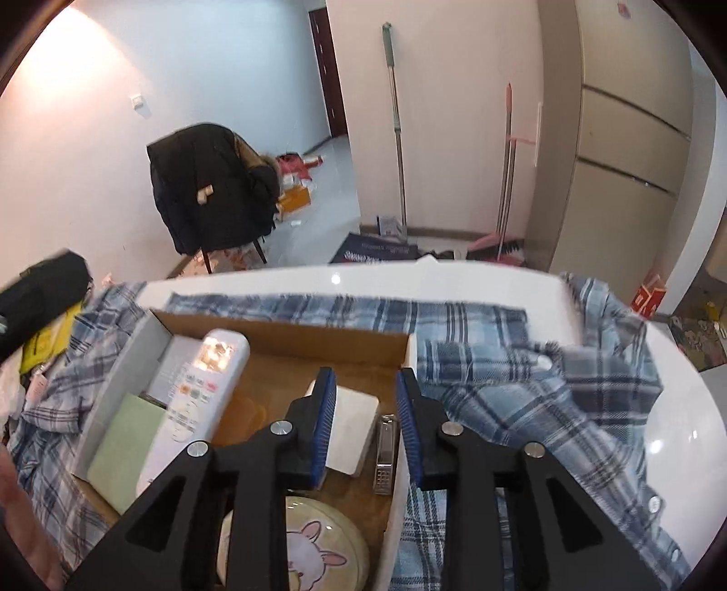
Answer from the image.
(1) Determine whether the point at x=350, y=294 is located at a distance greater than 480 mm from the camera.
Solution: No.
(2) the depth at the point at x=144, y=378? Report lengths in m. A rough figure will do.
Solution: 0.20
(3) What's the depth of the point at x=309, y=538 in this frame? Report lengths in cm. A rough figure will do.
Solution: 8
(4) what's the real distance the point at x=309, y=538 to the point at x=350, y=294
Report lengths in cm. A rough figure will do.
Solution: 20
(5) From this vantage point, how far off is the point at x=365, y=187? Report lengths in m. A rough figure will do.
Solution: 1.43
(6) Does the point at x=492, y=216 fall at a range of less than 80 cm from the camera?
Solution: No.
